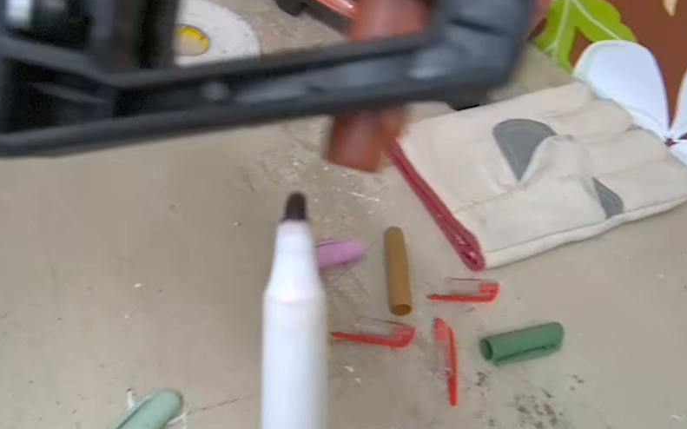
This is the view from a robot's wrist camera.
The white pen located at (292, 370) has a depth from the camera of 74 mm.
The pink cap located at (336, 252) is more remote from the camera than the spot at pixel (291, 71) by 280 mm.
Weighing the spot at pixel (602, 23) against the spot at pixel (283, 315) for camera distance, the nearer is the spot at pixel (283, 315).
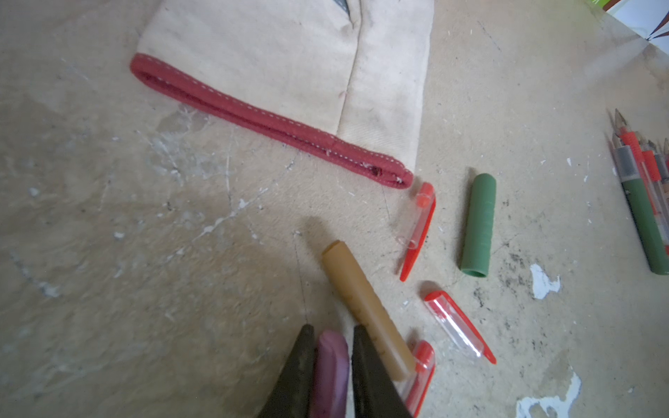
The counter located at (106, 254) has a depth from the camera of 81 mm.
The green cap located at (479, 224) is more remote from the camera than the tan cap located at (365, 308) by 38 mm.
Weighing the pink cap located at (331, 371) against the glove located at (289, 71) for camera distance, the nearer is the pink cap.
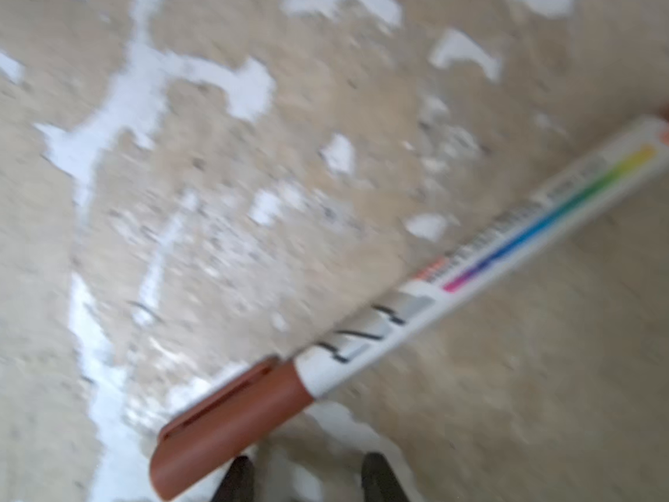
The white-and-brown pen located at (489, 259) has a depth from the camera of 92 mm.
